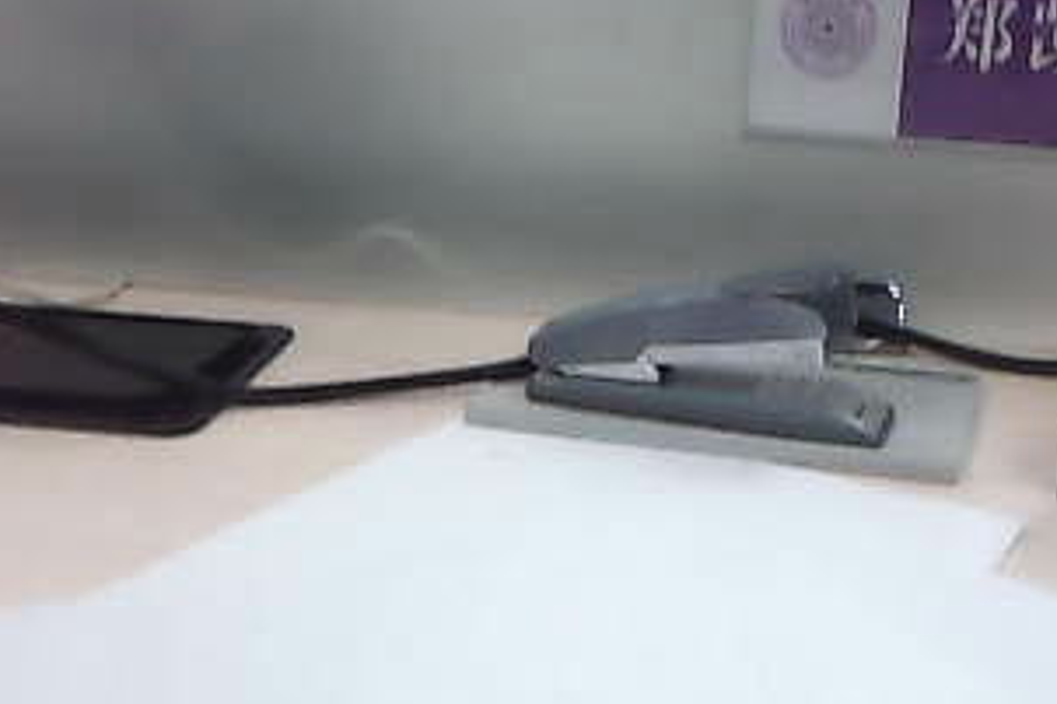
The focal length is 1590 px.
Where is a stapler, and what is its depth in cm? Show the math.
Pixel: (736, 355)
Endpoints: (538, 331), (834, 356)
Span in pixels = sqrt((834 - 538)**2 + (356 - 331)**2) = 297 px
True span ~ 11.1 cm
Distance from the camera = focal length * true span / span in pixels = 1590 * 11.1 / 297 = 59.4 cm
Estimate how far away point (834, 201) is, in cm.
64.7
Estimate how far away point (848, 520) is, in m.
0.524
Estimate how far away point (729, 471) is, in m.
0.554
